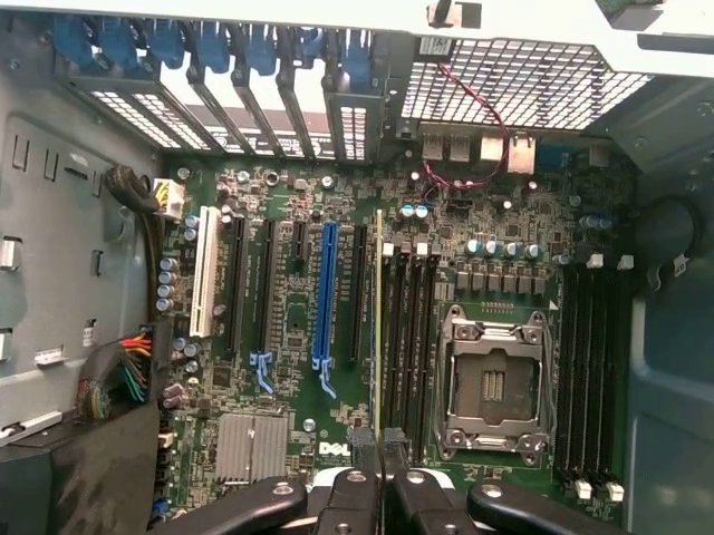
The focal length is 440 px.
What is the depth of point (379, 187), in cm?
30.3
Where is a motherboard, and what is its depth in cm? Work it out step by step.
Location: (340, 300)
Edge pixels: (174, 324), (626, 334)
Apparent span = √((626 - 174)² + (334 - 324)²) = 452 px
True span ≈ 30.7 cm
Depth = focal length · true span / apparent span = 440 · 30.7 / 452 = 29.9 cm
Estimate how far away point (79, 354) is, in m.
0.233
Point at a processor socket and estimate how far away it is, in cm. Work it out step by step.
Location: (494, 381)
Edge pixels: (491, 449), (499, 323)
Apparent span = √((499 - 491)² + (449 - 323)²) = 126 px
True span ≈ 8.3 cm
Depth = focal length · true span / apparent span = 440 · 8.3 / 126 = 29.0 cm
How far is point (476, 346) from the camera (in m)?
0.289
